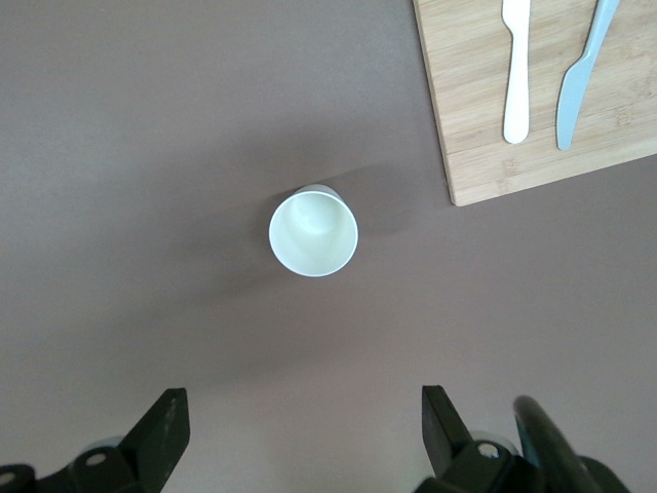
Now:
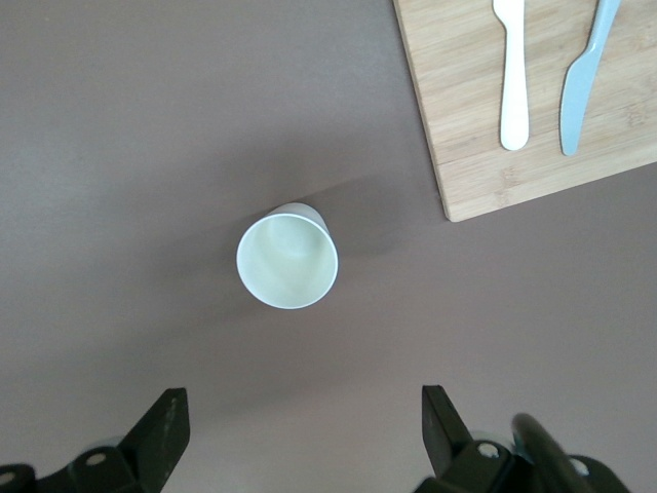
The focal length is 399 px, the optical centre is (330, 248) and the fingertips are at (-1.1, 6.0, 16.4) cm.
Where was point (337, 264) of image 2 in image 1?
[357, 239]
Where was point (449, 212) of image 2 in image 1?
[454, 197]
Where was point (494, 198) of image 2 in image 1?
[495, 186]
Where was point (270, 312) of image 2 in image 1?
[291, 282]
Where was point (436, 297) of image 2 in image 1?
[441, 275]
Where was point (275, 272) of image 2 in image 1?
[301, 244]
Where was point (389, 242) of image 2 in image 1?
[400, 223]
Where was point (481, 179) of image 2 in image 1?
[485, 168]
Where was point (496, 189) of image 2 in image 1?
[497, 178]
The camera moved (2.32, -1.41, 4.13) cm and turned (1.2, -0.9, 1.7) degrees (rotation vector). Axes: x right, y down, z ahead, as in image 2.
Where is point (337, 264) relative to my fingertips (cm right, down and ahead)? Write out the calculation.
Same point in image 1: (357, 239)
Lens distortion: small
Without the rotation = (357, 239) rotated by (-1.2, 0.9, -1.7) degrees = (363, 246)
Shift in x = 363 - 337 = 26 px
Pixels from centre = 363 - 330 = 33 px
Depth = (focal length × move right - pixels from centre × move ahead) / shift = (399 × 2.32 - 33 × 4.13) / 26 = (925.68 - 136.29) / 26 = 789.39 / 26 = 30.4 cm
Right of the camera = (x - centre x) × depth / focal length = (337 - 330) × 30.4 / 399 = 0.5 cm
Down from the camera = (y - centre y) × depth / focal length = (264 - 248) × 30.4 / 399 = 1.2 cm
From the fingertips = (right, down, depth) - fingertips = (0.5, 1.2, 30.4) - (-1.1, 6.0, 16.4) = (1.6, -4.8, 14.0) cm
Between the fingers? no
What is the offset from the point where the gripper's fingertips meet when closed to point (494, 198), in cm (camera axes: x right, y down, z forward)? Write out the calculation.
Same point in image 1: (495, 186)
Lens distortion: small
Without the rotation = (495, 186) rotated by (-1.2, 0.9, -1.7) degrees = (500, 189)
Shift in y = 189 - 198 = -9 px, too small to triangulate
Depth by eye ≈ 35.0 cm
Right of the camera = (x - centre x) × depth / focal length = (494 - 330) × 35.0 / 399 = 14.4 cm
Down from the camera = (y - centre y) × depth / focal length = (198 - 248) × 35.0 / 399 = -4.4 cm
From the fingertips = (right, down, depth) - fingertips = (14.4, -4.4, 35.0) - (-1.1, 6.0, 16.4) = (15.5, -10.4, 18.6) cm
Between the fingers? no
